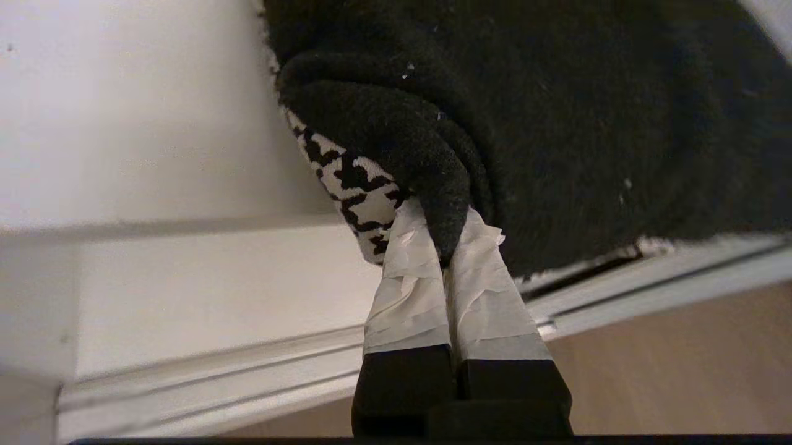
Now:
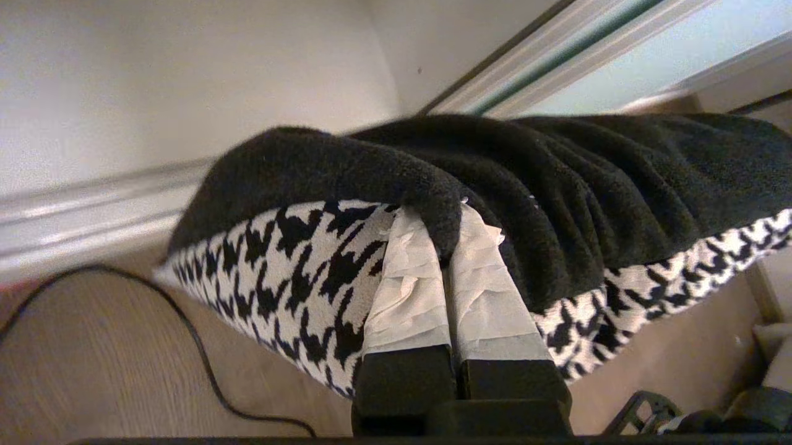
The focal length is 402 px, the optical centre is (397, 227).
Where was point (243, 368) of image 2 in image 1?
out of view
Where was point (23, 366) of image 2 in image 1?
out of view
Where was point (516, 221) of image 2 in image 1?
moved
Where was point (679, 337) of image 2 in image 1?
out of view
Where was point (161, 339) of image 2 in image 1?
out of view
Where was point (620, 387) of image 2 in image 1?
out of view
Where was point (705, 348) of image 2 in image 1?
out of view
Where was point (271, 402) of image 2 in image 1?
out of view
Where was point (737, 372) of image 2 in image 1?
out of view
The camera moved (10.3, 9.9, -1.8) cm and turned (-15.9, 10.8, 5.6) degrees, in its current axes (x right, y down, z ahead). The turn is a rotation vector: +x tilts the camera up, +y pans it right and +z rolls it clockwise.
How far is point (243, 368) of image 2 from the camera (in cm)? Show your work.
In image 1: out of view, so can't triangulate
Depth ≈ 70.0 cm
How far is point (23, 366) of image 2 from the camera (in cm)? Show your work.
In image 1: out of view, so can't triangulate
Depth ≈ 55.0 cm
